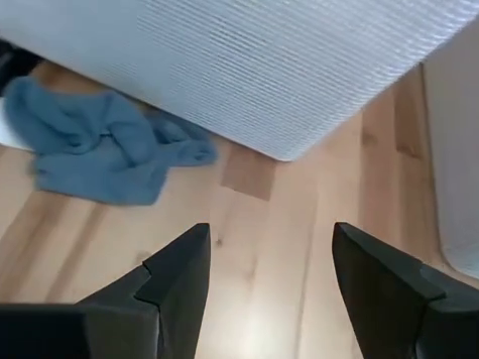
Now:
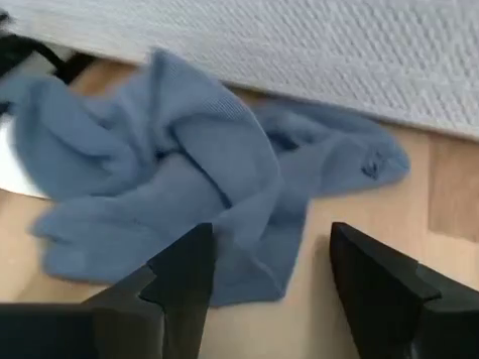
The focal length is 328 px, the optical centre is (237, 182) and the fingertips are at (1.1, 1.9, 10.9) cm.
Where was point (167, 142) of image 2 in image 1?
[105, 131]
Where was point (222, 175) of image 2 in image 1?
[131, 151]
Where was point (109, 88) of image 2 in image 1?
[58, 83]
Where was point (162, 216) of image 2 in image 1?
[102, 167]
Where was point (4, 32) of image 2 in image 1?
out of view
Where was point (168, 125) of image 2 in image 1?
[109, 124]
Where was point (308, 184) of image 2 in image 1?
[170, 160]
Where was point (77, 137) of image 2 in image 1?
[54, 121]
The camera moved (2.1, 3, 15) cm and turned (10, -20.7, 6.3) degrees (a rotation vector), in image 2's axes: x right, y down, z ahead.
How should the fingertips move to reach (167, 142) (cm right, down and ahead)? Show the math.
Match in image 1: (105, 131)
Lens distortion: small
With the camera's turn undone = (105, 131) rotated by (-10, 20.7, -6.3) degrees = (229, 198)
Parallax in x = 229 − 167 = 62 px
Pixels from centre = 229 − 237 = -8 px
Depth = (focal length × move right − pixels from centre × move ahead) ÷ parallax = (328 × 2.1 − (-8) × 15) ÷ 62 = (688.8 − (-120)) ÷ 62 = 808.8 ÷ 62 = 13.0 cm
Right of the camera = (x − centre x) × depth ÷ focal length = (167 − 237) × 13.0 ÷ 328 = -2.8 cm
Down from the camera = (y − centre y) × depth ÷ focal length = (142 − 182) × 13.0 ÷ 328 = -1.6 cm
From the fingertips = (right, down, depth) − fingertips = (-2.8, -1.6, 13.0) − (1.1, 1.9, 10.9) = (-3.9, -3.5, 2.1) cm
Is that point where the fingertips would close? no
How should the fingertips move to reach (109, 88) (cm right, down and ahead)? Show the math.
Match in image 1: (58, 83)
Lens distortion: small
With the camera's turn undone = (58, 83) rotated by (-10, 20.7, -6.3) degrees = (189, 162)
Parallax in x = 189 − 109 = 80 px
Pixels from centre = 189 − 237 = -48 px
Depth = (focal length × move right − pixels from centre × move ahead) ÷ parallax = (328 × 2.1 − (-48) × 15) ÷ 80 = (688.8 − (-720)) ÷ 80 = 1408.8 ÷ 80 = 17.6 cm
Right of the camera = (x − centre x) × depth ÷ focal length = (109 − 237) × 17.6 ÷ 328 = -6.9 cm
Down from the camera = (y − centre y) × depth ÷ focal length = (88 − 182) × 17.6 ÷ 328 = -5.0 cm
From the fingertips = (right, down, depth) − fingertips = (-6.9, -5.0, 17.6) − (1.1, 1.9, 10.9) = (-8.0, -6.9, 6.7) cm
Is that point where the fingertips would close? no
